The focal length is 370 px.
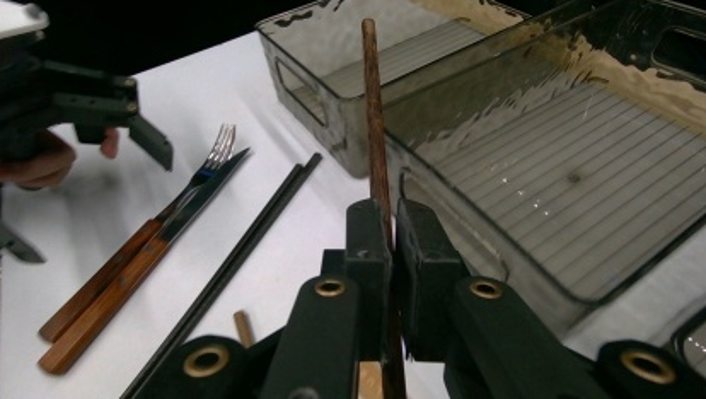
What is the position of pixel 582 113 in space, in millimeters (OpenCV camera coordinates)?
(199, -75, 323)

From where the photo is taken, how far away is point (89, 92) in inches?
9.97

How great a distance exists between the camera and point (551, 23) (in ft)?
0.996

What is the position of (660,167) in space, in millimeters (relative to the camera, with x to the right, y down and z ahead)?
(228, -23, 275)

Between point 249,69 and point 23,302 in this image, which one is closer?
point 23,302

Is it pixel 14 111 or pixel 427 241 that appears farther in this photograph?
pixel 14 111

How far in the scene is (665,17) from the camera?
291 millimetres

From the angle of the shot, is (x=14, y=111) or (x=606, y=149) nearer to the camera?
(x=14, y=111)

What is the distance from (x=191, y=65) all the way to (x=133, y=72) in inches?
4.60

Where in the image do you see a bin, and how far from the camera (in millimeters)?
(585, 167), 282 millimeters

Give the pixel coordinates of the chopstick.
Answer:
(376,125)

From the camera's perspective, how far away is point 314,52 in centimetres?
37.5

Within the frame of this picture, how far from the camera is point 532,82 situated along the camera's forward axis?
1.006 feet

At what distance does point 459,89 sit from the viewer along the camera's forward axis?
261mm

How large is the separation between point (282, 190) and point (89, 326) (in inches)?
6.05

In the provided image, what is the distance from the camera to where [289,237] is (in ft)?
0.878

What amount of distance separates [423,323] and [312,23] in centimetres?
34.5

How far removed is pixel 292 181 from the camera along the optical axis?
29.9cm

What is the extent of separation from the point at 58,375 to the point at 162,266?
0.083 meters
